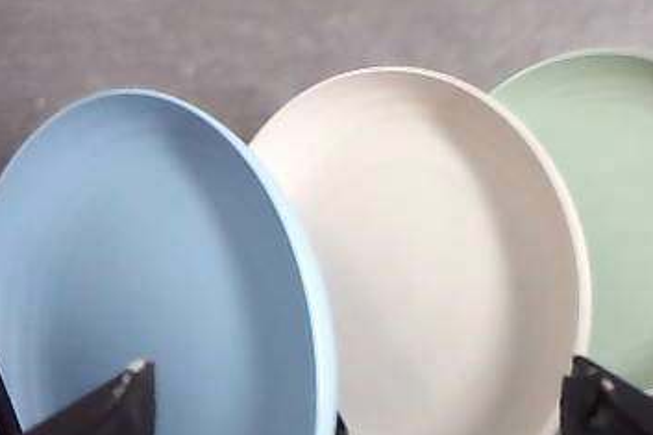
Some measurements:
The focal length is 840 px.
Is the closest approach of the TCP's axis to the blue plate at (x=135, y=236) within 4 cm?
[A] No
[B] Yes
A
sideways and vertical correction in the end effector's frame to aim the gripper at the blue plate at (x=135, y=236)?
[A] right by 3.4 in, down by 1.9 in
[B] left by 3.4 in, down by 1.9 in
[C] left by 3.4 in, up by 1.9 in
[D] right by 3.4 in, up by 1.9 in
B
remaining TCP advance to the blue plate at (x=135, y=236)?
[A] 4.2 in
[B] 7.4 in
B
